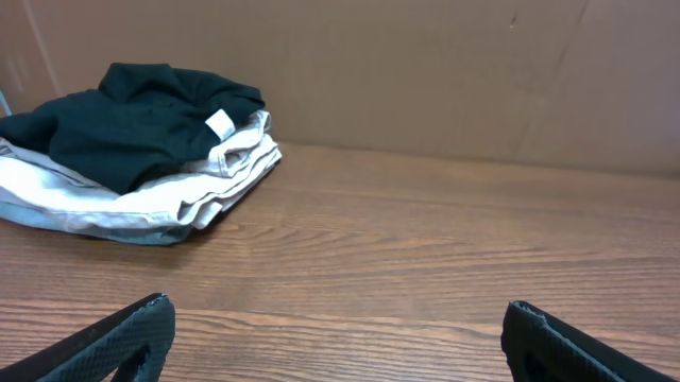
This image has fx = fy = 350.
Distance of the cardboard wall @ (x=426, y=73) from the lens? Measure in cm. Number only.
55.0

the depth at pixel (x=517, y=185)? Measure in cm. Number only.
57.2

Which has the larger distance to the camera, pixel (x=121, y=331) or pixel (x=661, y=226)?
pixel (x=661, y=226)

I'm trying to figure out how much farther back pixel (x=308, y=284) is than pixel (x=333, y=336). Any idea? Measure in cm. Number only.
4.7

